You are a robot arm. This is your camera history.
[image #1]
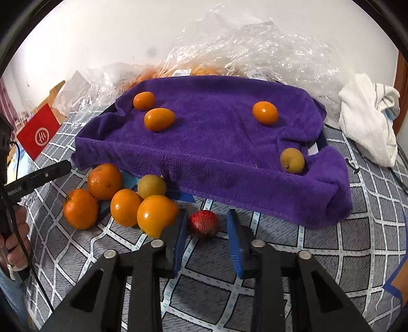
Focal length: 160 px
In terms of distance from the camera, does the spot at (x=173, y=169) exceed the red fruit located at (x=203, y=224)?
Yes
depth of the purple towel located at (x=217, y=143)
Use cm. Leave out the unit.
17.6
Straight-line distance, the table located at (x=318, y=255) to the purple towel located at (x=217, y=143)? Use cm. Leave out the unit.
15.4
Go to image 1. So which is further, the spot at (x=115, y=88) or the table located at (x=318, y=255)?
spot at (x=115, y=88)
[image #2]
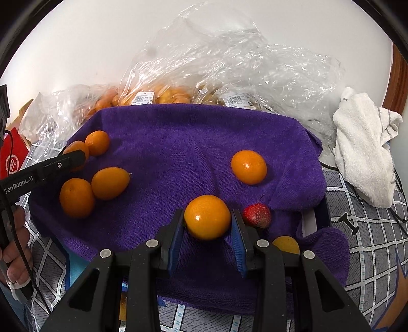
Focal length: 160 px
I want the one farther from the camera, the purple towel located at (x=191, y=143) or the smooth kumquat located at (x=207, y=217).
purple towel
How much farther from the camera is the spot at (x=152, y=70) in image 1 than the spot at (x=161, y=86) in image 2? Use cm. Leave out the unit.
9.9
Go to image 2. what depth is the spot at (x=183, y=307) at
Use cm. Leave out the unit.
8.5
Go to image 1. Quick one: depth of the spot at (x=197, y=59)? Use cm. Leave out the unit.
31.7
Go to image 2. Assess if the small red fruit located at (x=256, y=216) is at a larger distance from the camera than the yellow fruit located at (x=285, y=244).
Yes
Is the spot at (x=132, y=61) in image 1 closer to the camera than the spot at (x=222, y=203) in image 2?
No
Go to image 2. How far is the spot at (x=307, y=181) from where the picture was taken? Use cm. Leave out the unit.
12.7
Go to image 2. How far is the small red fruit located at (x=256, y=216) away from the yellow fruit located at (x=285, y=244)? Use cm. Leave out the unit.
3.2
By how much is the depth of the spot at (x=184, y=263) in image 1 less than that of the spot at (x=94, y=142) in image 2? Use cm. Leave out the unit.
7.0
